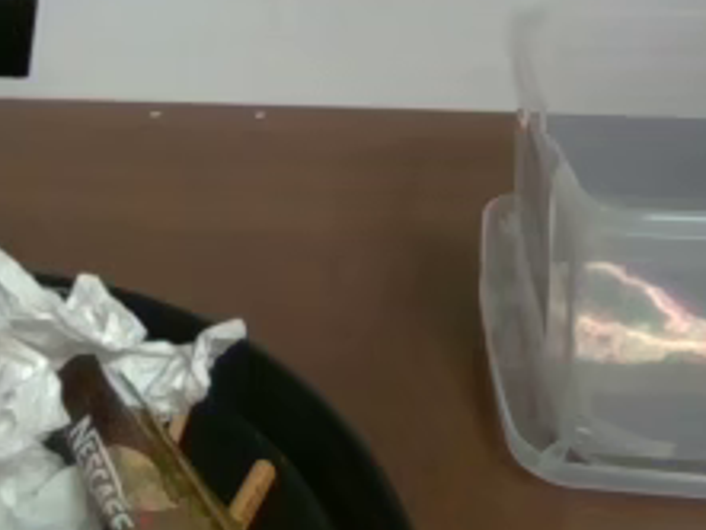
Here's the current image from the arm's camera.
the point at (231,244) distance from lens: 48.8 cm
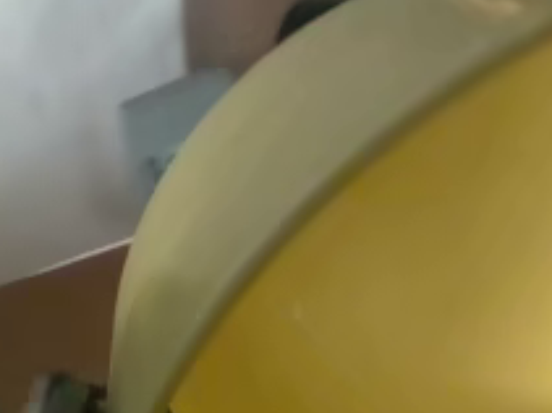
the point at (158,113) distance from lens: 74.3 cm
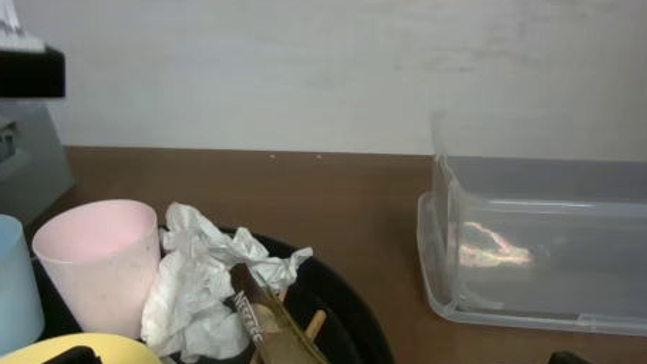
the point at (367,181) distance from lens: 55.7 cm
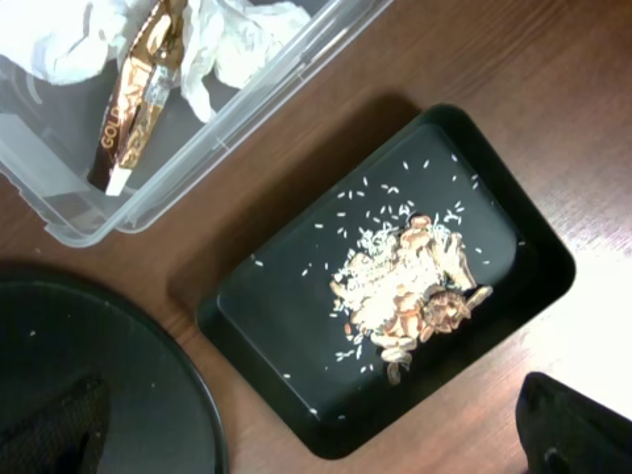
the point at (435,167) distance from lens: 36.7 cm
